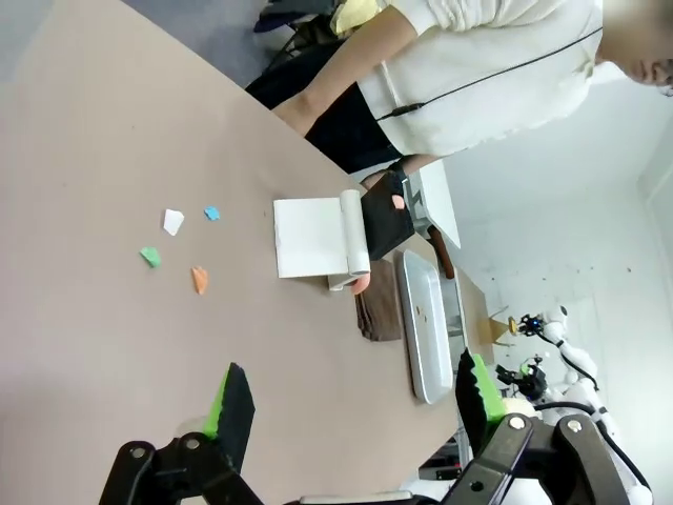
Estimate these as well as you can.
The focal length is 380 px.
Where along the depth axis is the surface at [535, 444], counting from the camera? Approximately 8.5 centimeters.
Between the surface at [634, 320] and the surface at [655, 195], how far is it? Roughly 121.9 centimeters in a straight line.
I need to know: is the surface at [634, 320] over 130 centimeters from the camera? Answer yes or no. Yes.
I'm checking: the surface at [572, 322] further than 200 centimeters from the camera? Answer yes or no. Yes.
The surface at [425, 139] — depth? It's roughly 79.4 centimeters from the lens.
